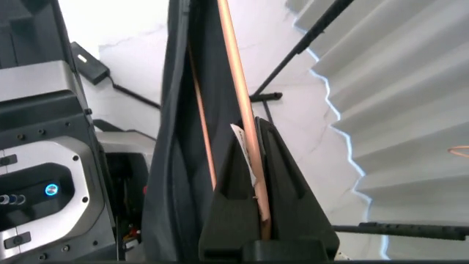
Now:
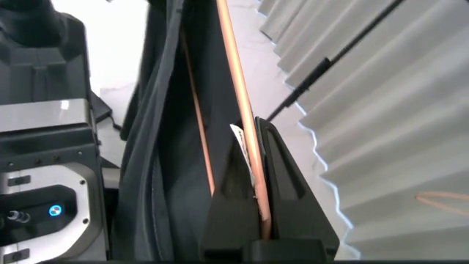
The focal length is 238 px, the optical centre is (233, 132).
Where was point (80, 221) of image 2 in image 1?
[79, 200]
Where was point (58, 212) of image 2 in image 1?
[55, 191]
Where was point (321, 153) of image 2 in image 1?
[334, 102]
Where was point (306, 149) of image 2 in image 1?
[318, 98]
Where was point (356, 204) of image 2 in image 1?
[370, 153]
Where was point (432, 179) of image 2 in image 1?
[456, 125]
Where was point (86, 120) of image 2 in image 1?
[68, 87]
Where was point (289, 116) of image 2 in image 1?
[301, 64]
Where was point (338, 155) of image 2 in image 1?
[352, 104]
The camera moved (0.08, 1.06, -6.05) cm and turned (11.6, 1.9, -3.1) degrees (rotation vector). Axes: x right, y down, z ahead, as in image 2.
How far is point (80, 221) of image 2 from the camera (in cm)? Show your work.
Same point in image 1: (79, 200)
Lens distortion: small
With the camera's turn undone = (79, 200) rotated by (-11.6, -1.9, 3.1) degrees = (49, 249)
Parallax in x = 49 - 80 = -31 px
Pixels from centre = 49 - 233 = -184 px
Depth = (focal length * move right - pixels from centre * move ahead) / parallax = (238 * 0.08 - (-184) * (-6.05)) / (-31) = (19.04 - 1113.2) / (-31) = -1094.16 / (-31) = 35.3 cm
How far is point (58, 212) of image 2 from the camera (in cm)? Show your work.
Same point in image 1: (55, 191)
Lens distortion: small
With the camera's turn undone = (55, 191) rotated by (-11.6, -1.9, 3.1) degrees = (24, 237)
Parallax in x = 24 - 58 = -34 px
Pixels from centre = 24 - 233 = -209 px
Depth = (focal length * move right - pixels from centre * move ahead) / parallax = (238 * 0.08 - (-209) * (-6.05)) / (-34) = (19.04 - 1264.45) / (-34) = -1245.41 / (-34) = 36.6 cm
